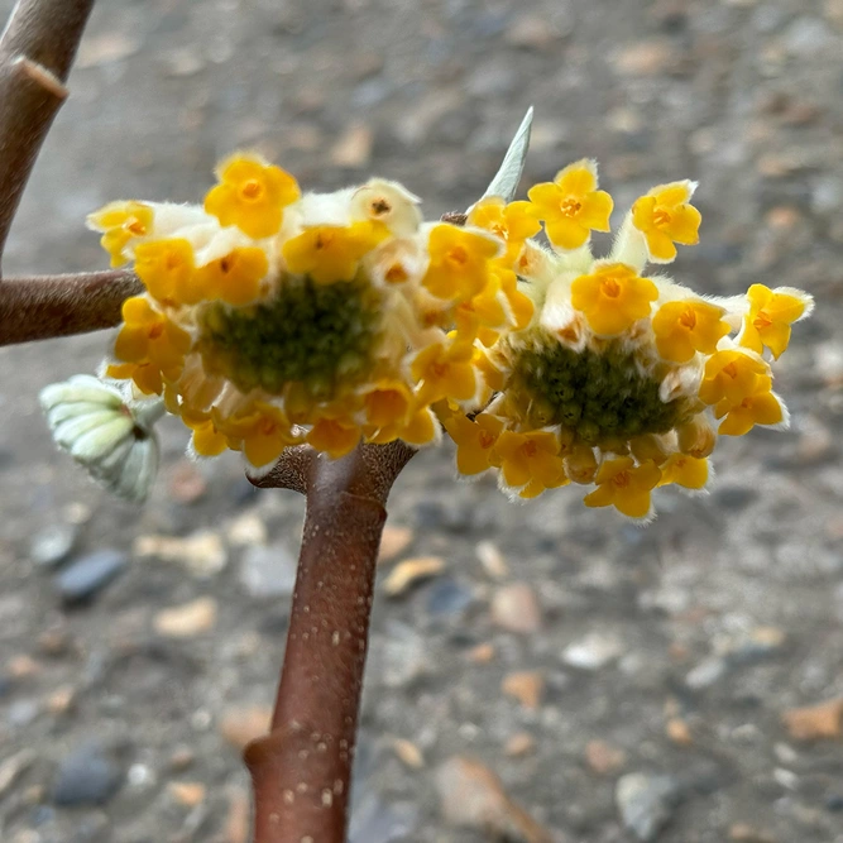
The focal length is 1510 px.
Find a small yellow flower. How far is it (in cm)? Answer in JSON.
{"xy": [331, 250], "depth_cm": 20.5}
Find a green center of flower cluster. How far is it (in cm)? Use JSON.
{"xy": [293, 338], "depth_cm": 21.0}
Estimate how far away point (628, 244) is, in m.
0.232
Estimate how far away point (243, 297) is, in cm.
20.5
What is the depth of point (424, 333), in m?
0.210
